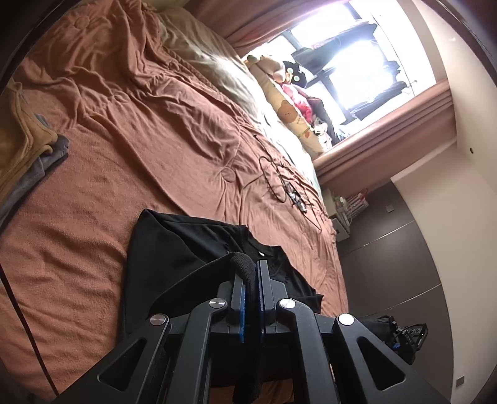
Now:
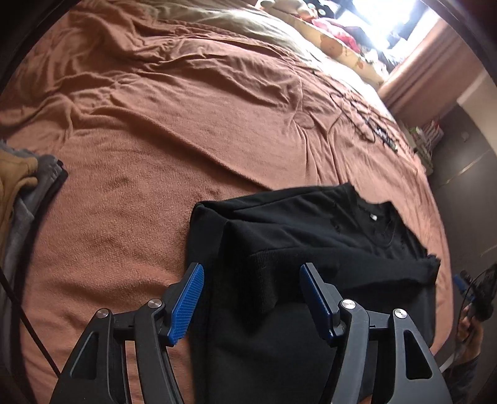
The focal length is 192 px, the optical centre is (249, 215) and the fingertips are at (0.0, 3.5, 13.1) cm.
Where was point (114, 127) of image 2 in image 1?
[104, 137]
